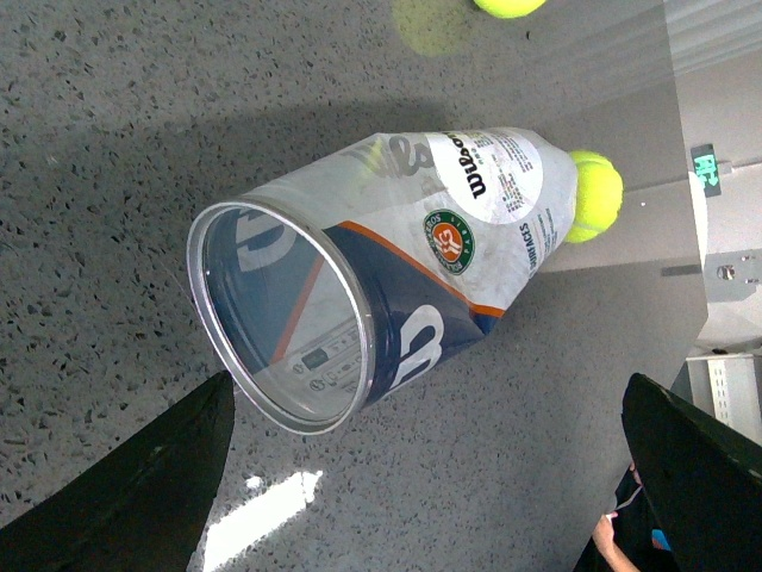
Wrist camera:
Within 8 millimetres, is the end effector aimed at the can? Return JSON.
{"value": false}
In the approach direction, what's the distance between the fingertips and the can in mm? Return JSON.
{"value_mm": 33}
